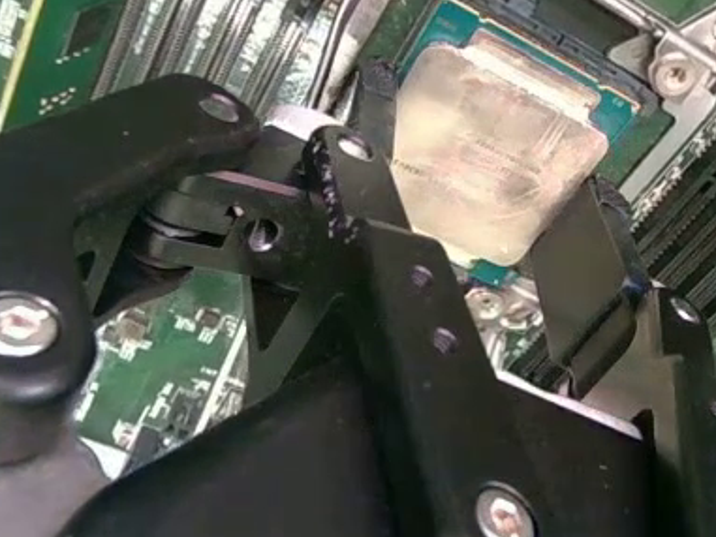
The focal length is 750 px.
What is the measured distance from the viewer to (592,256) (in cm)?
13.4

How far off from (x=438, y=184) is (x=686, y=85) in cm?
5.3

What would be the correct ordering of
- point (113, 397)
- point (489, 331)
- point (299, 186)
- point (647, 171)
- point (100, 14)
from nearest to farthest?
point (299, 186) < point (100, 14) < point (647, 171) < point (489, 331) < point (113, 397)

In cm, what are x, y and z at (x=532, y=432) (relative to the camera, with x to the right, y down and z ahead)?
(2.0, 1.8, 8.4)

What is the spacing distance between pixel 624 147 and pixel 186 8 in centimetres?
9.5

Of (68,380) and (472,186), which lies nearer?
(68,380)

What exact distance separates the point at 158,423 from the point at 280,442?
166 millimetres

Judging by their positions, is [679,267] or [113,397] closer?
[679,267]

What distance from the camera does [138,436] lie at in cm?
22.8

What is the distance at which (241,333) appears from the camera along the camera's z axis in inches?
7.90

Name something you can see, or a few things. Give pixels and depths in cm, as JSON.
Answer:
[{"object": "cpu", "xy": [491, 151], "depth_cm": 14.2}]

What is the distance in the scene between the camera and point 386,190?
0.106 m

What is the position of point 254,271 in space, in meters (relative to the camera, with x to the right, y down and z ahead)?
(-0.014, 0.000, 0.109)

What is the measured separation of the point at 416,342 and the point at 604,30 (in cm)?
9.4

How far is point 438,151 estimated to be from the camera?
0.470 ft

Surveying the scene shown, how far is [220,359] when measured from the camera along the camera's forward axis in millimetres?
207

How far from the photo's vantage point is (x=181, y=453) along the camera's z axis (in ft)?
0.216

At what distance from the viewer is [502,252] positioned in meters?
0.157
